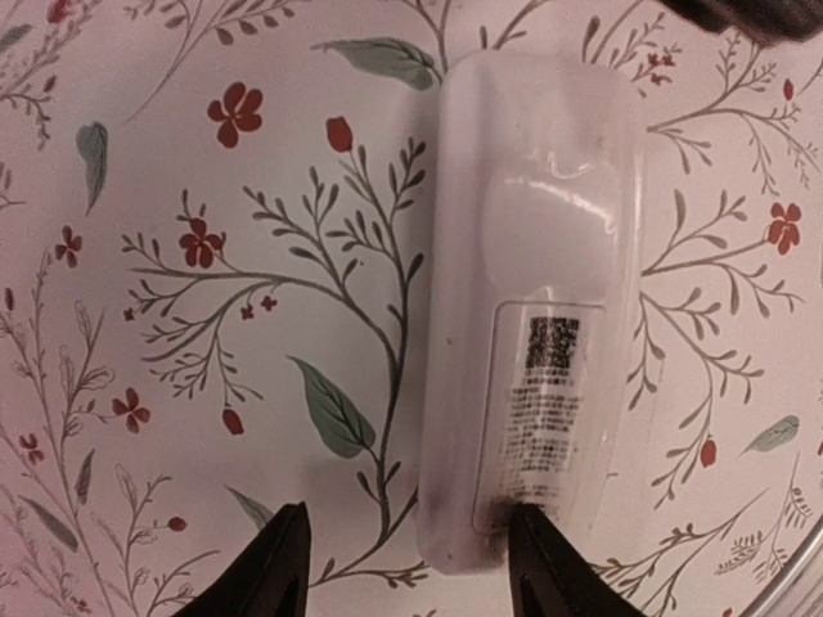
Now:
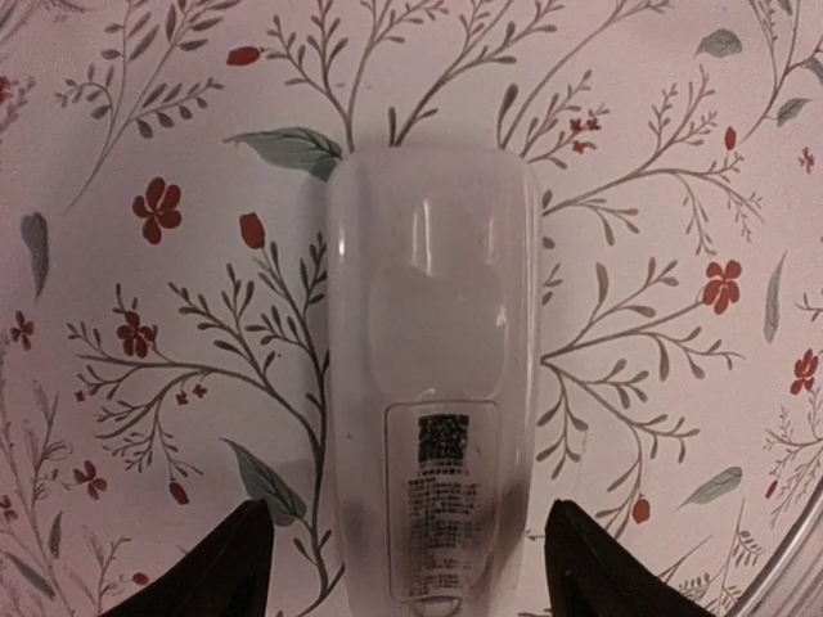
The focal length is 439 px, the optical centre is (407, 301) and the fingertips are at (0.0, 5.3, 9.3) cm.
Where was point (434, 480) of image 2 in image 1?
[537, 390]
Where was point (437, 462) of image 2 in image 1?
[543, 370]
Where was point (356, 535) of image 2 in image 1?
[442, 455]
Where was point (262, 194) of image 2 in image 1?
[351, 99]
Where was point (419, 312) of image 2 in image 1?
[536, 208]
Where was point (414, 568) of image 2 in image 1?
[502, 494]
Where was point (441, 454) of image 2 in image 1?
[548, 361]
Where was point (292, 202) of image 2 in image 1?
[383, 108]
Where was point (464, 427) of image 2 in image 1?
[574, 333]
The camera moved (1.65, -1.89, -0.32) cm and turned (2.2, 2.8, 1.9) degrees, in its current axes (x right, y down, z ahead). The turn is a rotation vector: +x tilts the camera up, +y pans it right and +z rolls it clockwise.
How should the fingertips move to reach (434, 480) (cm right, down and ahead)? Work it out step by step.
Match in image 1: (537, 390)
Lens distortion: small
Without the rotation = (537, 390) rotated by (-2.2, -2.8, -1.9) degrees = (518, 402)
Disparity in x = 518 - 434 = 84 px
Pixels from centre = 518 - 407 = 111 px
Depth = (focal length × move right - pixels from centre × move ahead) / disparity = (439 × 1.65 - 111 × (-0.32)) / 84 = (724.35 - (-35.52)) / 84 = 759.87 / 84 = 9.0 cm
Right of the camera ≈ 0.6 cm
Down from the camera ≈ 3.9 cm
From the fingertips = (right, down, depth) - fingertips = (0.6, 3.9, 9.0) - (0.0, 5.3, 9.3) = (0.6, -1.4, -0.3) cm
Between the fingers? maybe
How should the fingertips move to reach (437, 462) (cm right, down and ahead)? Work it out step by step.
Match in image 1: (543, 370)
Lens distortion: small
Without the rotation = (543, 370) rotated by (-2.2, -2.8, -1.9) degrees = (523, 382)
Disparity in x = 523 - 437 = 86 px
Pixels from centre = 523 - 407 = 116 px
Depth = (focal length × move right - pixels from centre × move ahead) / disparity = (439 × 1.65 - 116 × (-0.32)) / 86 = (724.35 - (-37.12)) / 86 = 761.47 / 86 = 8.9 cm
Right of the camera ≈ 0.6 cm
Down from the camera ≈ 3.4 cm
From the fingertips = (right, down, depth) - fingertips = (0.6, 3.4, 8.9) - (0.0, 5.3, 9.3) = (0.6, -1.9, -0.4) cm
Between the fingers? no
